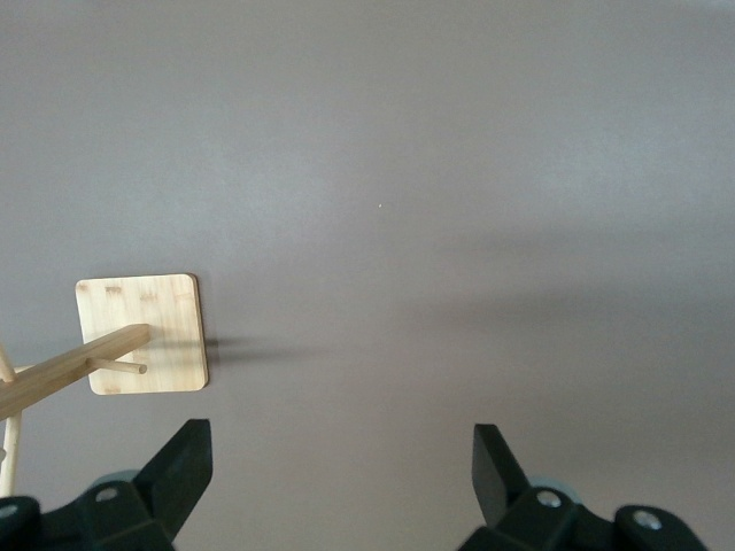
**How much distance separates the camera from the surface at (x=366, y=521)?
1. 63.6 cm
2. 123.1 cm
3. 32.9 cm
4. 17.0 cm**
1

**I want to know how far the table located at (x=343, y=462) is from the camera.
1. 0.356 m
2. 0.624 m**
2

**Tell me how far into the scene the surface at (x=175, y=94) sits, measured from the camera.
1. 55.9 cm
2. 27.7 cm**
1

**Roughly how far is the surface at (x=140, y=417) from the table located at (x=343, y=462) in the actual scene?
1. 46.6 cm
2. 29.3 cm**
2

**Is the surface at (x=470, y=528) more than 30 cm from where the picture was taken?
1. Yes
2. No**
1

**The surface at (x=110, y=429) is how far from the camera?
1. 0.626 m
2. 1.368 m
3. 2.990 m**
1

